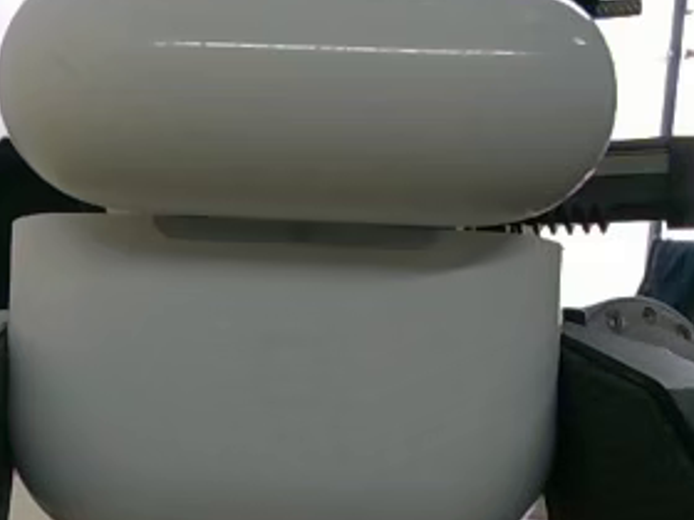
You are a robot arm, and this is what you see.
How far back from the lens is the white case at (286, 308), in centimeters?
8.6 centimeters from the camera.
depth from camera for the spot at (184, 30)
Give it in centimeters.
About 7.6 centimeters.
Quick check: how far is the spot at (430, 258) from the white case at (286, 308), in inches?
Straight line: 0.5 inches.
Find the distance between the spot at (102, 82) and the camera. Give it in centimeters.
7.5 centimeters or so.
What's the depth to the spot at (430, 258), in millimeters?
87 millimeters or so.
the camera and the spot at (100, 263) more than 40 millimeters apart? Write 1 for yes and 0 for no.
1
